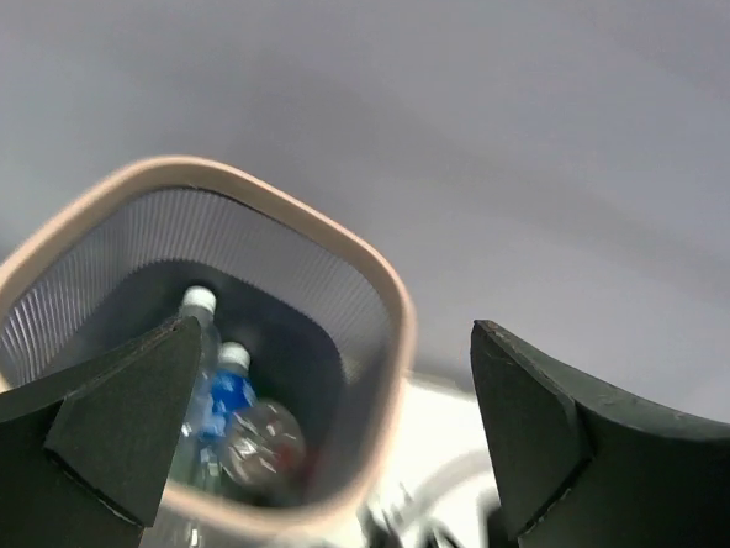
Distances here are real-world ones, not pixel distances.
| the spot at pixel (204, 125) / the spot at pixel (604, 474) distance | 0.47 metres |
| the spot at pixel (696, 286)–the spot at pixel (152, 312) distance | 0.68 metres |
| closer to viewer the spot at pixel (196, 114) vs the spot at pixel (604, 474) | the spot at pixel (604, 474) |
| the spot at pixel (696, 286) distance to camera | 0.66 metres |
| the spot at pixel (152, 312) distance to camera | 0.47 metres |
